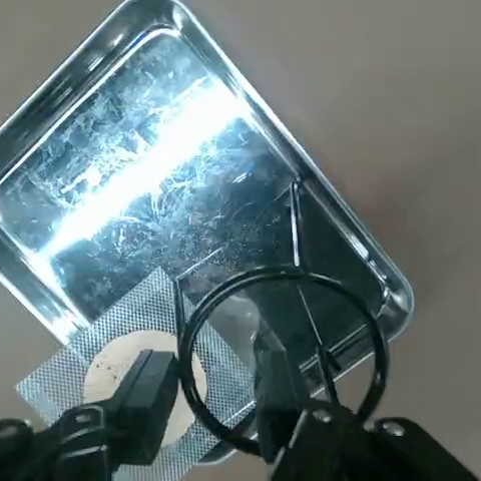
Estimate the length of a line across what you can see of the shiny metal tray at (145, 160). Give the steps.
Real size ≈ 20.6 cm
Opposite edges: (56, 336), (294, 140)
Apparent size = √((294 − 56)² + (336 − 140)²) = 308 px
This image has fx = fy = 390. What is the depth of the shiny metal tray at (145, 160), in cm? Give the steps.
Distance from the camera = focal length × real size / apparent size = 390 × 20.6 / 308 = 26.1 cm
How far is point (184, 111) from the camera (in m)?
0.248
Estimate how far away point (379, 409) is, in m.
0.287
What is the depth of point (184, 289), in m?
0.272
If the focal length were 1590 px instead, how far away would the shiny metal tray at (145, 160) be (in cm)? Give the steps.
Distance from the camera = focal length × real size / apparent size = 1590 × 20.6 / 308 = 106.3 cm
